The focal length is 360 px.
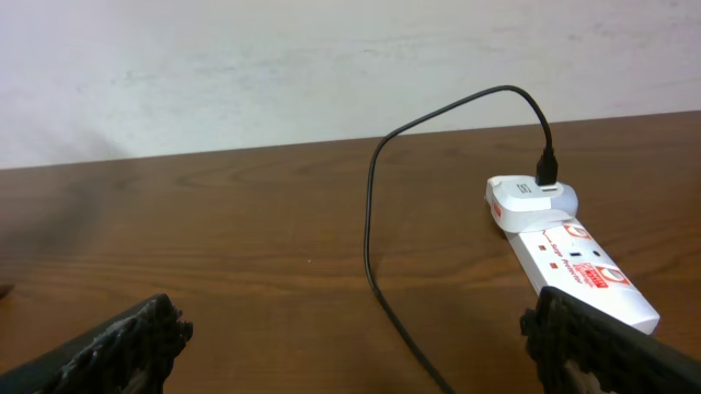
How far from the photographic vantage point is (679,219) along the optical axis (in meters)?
0.354

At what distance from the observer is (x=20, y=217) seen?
0.539 meters

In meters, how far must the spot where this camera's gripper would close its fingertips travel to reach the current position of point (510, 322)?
0.236

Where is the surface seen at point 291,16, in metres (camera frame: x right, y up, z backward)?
(-0.082, 0.266, -0.528)

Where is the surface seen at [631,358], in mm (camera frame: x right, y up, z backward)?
(52, -30, -64)

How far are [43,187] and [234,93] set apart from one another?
1.272ft

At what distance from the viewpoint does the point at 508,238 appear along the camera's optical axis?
35.5 centimetres

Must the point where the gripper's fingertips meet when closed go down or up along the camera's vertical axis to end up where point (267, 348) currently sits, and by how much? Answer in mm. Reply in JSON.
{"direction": "down", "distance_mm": 89}

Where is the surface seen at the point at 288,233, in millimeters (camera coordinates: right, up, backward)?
(-68, -45, -414)

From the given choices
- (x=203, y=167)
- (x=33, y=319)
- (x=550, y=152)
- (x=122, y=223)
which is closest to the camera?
(x=550, y=152)

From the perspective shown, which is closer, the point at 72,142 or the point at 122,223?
the point at 122,223

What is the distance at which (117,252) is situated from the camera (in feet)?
1.400

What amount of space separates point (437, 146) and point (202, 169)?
39.3 cm

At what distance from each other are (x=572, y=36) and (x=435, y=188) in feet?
1.064

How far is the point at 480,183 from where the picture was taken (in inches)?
17.86

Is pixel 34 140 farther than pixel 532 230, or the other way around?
pixel 34 140

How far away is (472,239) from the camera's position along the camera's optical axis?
1.204 ft

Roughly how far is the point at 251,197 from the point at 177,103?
9.70 inches

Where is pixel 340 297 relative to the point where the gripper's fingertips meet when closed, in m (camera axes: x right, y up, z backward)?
(-0.006, -0.058, -0.228)

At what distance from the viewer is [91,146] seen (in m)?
0.653

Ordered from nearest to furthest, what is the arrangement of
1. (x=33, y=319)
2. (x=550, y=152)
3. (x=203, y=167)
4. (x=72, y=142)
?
(x=550, y=152), (x=33, y=319), (x=203, y=167), (x=72, y=142)

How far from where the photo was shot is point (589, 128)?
21.39 inches

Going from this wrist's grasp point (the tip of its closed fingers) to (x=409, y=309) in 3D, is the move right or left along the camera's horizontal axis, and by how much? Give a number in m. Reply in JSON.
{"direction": "right", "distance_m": 0.053}

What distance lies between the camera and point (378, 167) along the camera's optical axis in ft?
1.722

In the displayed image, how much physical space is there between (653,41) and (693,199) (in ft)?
0.942

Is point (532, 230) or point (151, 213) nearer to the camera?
point (532, 230)

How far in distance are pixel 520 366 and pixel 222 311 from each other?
250 millimetres
